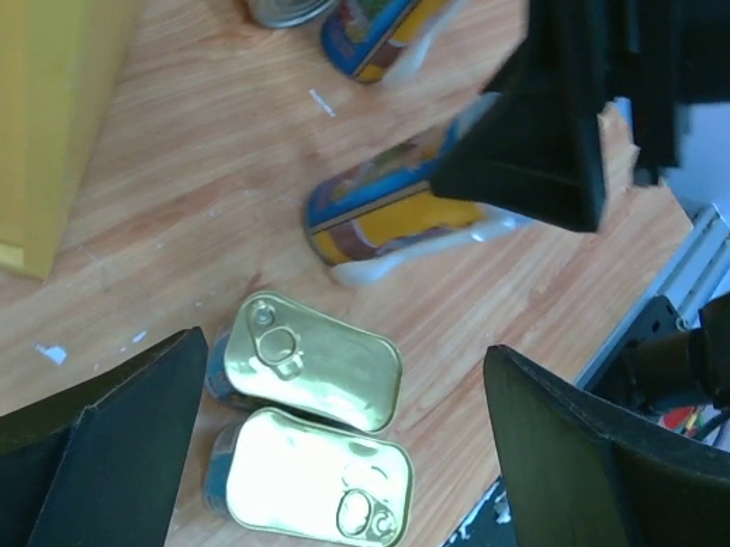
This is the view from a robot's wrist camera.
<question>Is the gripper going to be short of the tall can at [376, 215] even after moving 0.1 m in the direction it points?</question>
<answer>Yes</answer>
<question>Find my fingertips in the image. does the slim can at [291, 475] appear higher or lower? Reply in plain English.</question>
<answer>The slim can at [291, 475] is lower in the image.</answer>
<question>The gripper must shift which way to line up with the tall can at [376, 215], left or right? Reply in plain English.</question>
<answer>The tall can at [376, 215]? right.</answer>
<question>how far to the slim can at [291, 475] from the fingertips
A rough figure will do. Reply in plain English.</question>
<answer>0.14 m.</answer>
